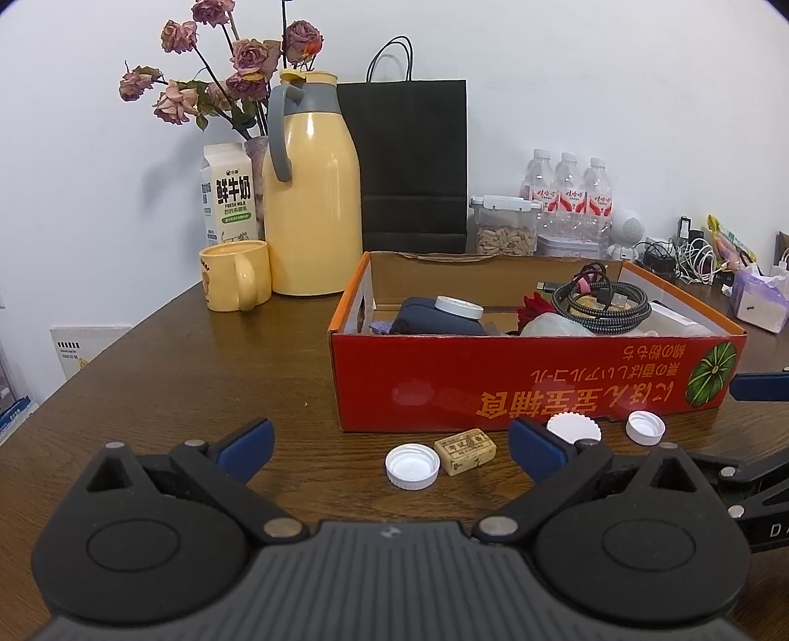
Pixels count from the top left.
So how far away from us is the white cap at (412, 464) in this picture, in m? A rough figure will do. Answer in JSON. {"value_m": 0.20}
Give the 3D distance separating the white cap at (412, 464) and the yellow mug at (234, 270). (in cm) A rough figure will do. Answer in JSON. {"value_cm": 34}
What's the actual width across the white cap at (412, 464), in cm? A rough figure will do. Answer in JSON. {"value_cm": 3}
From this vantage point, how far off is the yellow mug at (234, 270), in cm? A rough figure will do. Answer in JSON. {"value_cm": 42}
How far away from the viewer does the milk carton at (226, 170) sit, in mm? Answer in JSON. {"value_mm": 494}
